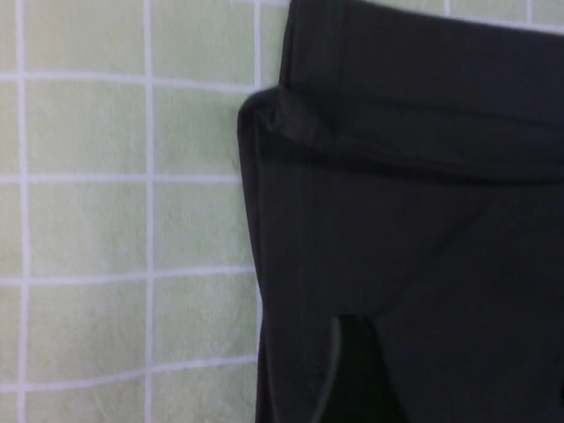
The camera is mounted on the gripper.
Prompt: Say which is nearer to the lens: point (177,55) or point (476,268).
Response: Point (177,55)

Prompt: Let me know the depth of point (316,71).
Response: ~0.243 m

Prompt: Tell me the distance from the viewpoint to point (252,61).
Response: ~0.236 m

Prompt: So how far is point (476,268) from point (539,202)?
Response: ~0.050 m

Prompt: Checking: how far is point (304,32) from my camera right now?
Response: ~0.241 m

